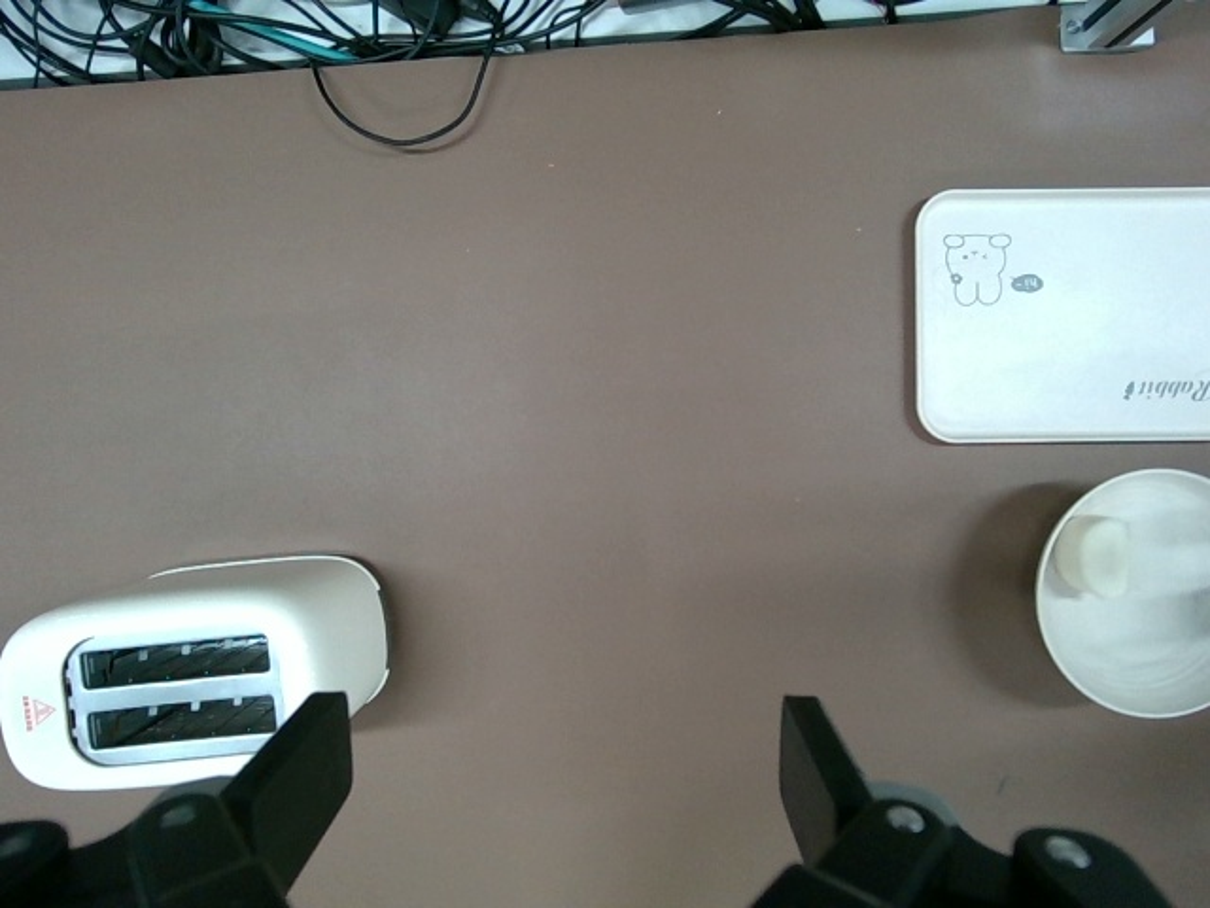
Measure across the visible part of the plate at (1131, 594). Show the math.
Actual span ≈ 20.4 cm
Opposite edges: (1122, 475), (1122, 712)
Span in the image = 712 - 475 = 237 px
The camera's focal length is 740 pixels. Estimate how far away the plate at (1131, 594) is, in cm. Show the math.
Distance from the camera = focal length × actual span / span in the image = 740 × 20.4 / 237 = 63.7 cm
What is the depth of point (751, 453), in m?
0.648
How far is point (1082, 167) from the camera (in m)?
0.644
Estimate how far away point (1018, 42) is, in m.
0.644
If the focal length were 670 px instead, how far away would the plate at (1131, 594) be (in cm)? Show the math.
Distance from the camera = focal length × actual span / span in the image = 670 × 20.4 / 237 = 57.7 cm
